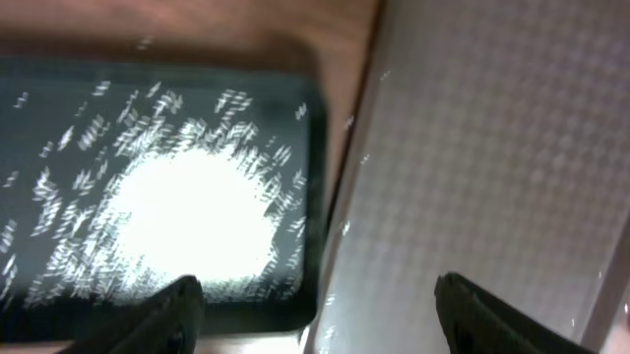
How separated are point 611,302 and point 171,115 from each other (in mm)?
438

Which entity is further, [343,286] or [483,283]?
[483,283]

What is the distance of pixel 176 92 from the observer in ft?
0.755

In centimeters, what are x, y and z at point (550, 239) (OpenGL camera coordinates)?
(21.9, -5.8, -29.7)

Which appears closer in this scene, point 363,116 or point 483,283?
point 363,116

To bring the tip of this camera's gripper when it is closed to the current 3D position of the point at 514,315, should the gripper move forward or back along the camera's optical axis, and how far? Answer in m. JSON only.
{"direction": "back", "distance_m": 0.031}

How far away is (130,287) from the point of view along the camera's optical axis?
249mm

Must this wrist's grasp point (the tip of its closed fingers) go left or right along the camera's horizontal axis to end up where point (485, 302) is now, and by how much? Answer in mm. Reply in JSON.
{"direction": "right", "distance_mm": 38}

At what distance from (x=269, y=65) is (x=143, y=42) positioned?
89mm

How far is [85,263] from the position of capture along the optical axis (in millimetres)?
241

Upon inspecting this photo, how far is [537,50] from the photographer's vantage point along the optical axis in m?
0.265

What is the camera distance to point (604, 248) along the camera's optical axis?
30.8cm

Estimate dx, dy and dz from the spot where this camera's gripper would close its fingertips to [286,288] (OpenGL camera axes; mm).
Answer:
(-25, -60, -174)

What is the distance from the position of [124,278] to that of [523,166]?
346 mm

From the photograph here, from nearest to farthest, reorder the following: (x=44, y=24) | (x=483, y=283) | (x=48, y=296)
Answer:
(x=44, y=24)
(x=48, y=296)
(x=483, y=283)

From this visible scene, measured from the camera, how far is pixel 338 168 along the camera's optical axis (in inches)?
10.26

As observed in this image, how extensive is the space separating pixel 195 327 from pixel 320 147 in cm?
17.4

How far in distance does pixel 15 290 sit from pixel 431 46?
36.9cm

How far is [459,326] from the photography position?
0.080 meters

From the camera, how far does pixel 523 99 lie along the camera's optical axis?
0.270 meters

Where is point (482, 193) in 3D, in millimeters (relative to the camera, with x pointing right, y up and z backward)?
(144, -14, -279)

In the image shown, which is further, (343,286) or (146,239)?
(343,286)

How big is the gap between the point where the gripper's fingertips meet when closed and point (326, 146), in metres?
0.168

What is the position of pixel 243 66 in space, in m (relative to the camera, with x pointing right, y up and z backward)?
(-0.055, 0.083, -0.237)

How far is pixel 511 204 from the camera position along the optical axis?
0.937ft

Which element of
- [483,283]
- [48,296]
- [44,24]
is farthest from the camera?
[483,283]

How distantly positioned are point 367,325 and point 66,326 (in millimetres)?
239
